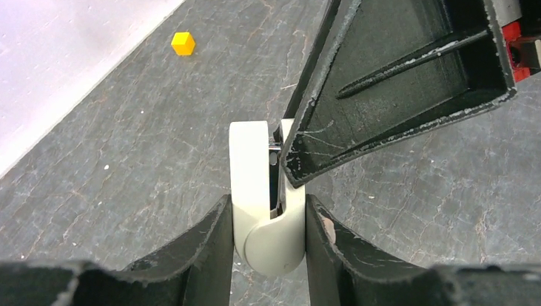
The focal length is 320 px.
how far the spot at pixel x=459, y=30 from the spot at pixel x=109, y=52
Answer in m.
0.596 metres.

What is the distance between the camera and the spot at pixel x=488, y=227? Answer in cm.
31.1 centimetres.

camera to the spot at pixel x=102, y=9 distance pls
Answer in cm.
53.1 centimetres.

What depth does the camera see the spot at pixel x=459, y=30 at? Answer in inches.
4.1 inches.

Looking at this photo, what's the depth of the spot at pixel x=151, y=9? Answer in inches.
23.2 inches.

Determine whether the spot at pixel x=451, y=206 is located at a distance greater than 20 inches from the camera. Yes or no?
No.

